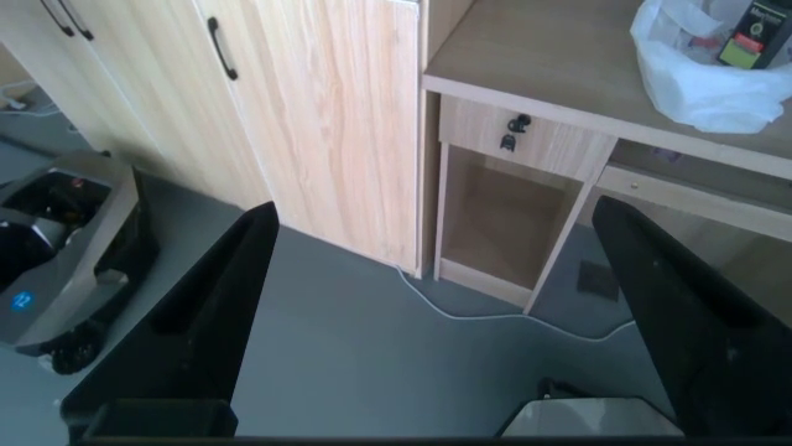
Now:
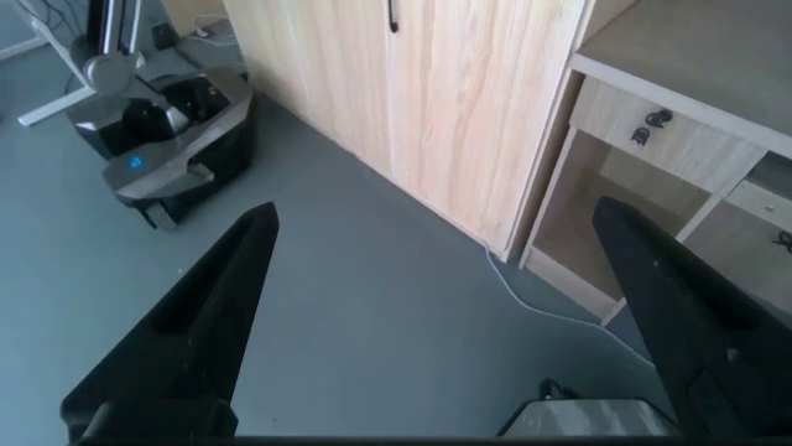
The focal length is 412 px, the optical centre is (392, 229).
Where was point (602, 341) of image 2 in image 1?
[530, 328]
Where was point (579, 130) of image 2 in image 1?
[451, 145]
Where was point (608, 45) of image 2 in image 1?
[453, 59]
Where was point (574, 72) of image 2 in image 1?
[429, 92]
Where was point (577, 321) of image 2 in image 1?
[501, 317]
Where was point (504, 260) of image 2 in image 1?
[418, 277]
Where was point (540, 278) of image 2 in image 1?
[457, 284]
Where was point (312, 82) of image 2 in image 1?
[164, 141]
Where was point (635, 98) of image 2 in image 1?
[493, 108]
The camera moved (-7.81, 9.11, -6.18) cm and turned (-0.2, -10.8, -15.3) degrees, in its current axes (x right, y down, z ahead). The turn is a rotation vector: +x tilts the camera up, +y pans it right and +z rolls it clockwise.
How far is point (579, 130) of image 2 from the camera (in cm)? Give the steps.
In image 1: (451, 145)
Lens distortion: small
With the camera's turn undone = (451, 145) rotated by (0.2, 10.8, 15.3) degrees = (554, 169)
Parallax in y = 169 - 130 = 39 px
Pixels from centre = 169 - 229 = -60 px
Depth = (focal length * move down - pixels from centre * move ahead) / parallax = (412 * 9.11 - (-60) * (-6.18)) / 39 = (3753.32 - 370.8) / 39 = 3382.52 / 39 = 86.7 cm
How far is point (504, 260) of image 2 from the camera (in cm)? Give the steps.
In image 1: (418, 277)
Lens distortion: small
With the camera's turn undone = (418, 277) rotated by (0.2, 10.8, 15.3) degrees = (483, 293)
Parallax in y = 293 - 260 = 33 px
Pixels from centre = 293 - 229 = 64 px
Depth = (focal length * move down - pixels from centre * move ahead) / parallax = (412 * 9.11 - 64 * (-6.18)) / 33 = (3753.32 - (-395.52)) / 33 = 4148.84 / 33 = 125.7 cm
